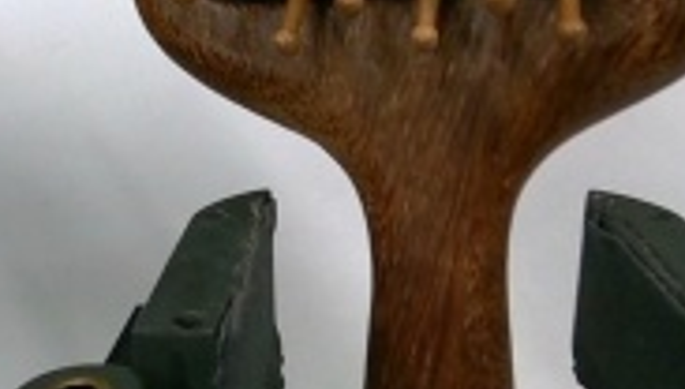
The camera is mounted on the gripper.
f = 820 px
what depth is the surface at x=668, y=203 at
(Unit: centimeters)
The camera is 24 cm from the surface at x=668, y=203.
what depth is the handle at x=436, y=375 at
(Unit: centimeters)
The camera is 10 cm from the handle at x=436, y=375.
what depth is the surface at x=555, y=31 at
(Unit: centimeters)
The camera is 10 cm from the surface at x=555, y=31.
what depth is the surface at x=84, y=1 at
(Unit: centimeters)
The camera is 34 cm from the surface at x=84, y=1.
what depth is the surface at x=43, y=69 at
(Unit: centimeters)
The camera is 30 cm from the surface at x=43, y=69.
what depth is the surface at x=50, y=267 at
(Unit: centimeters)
The camera is 23 cm from the surface at x=50, y=267.
